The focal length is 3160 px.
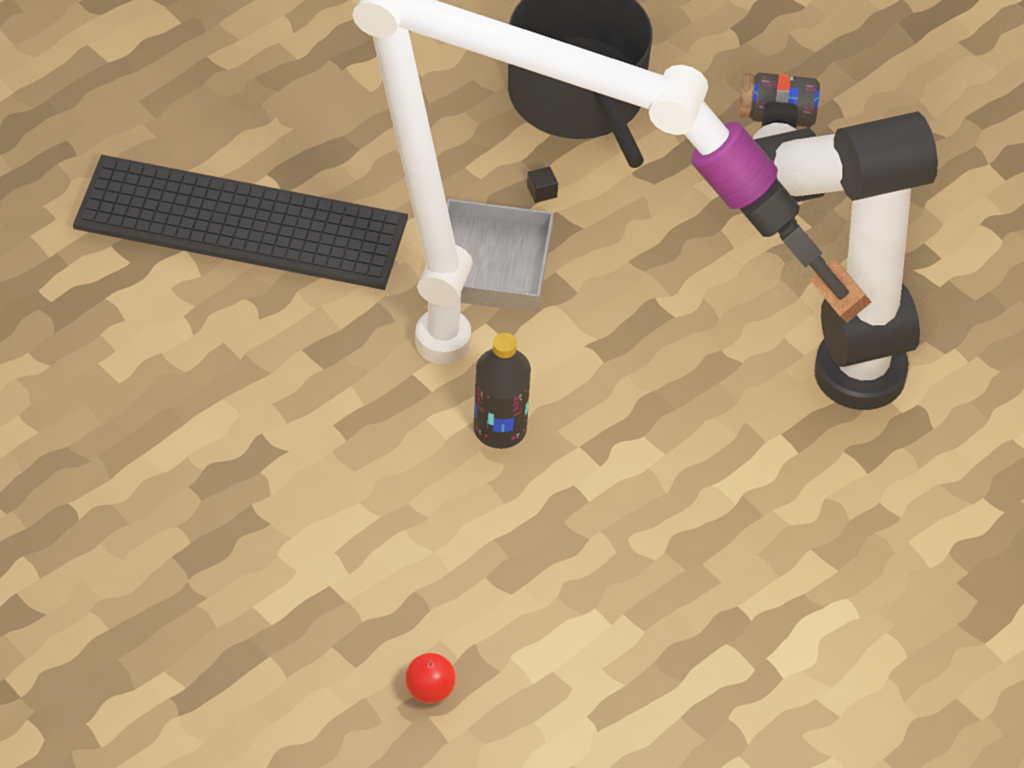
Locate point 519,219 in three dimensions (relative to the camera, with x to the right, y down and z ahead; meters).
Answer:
(0.010, -0.224, 4.296)

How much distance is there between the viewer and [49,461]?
13.257 ft

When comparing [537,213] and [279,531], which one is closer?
[279,531]

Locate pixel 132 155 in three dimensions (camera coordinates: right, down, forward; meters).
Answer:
(-0.524, -0.315, 4.361)

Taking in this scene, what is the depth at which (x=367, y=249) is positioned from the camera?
167.38 inches

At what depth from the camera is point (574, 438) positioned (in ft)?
13.428

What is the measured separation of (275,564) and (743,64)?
3.531ft

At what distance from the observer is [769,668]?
3.890 meters

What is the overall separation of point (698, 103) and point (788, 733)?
772mm

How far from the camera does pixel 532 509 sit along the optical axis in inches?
158.36

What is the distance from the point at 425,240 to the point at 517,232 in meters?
0.331

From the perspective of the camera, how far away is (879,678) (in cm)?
388.7

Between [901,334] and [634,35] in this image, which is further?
[634,35]

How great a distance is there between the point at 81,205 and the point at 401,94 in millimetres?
678

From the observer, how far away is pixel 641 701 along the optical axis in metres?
3.854

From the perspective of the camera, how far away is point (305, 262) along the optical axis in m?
4.235

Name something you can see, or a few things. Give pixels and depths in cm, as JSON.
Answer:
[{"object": "keyboard", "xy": [241, 222], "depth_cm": 427.2}, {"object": "pot", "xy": [569, 102], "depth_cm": 434.8}]

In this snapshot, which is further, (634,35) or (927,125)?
(634,35)
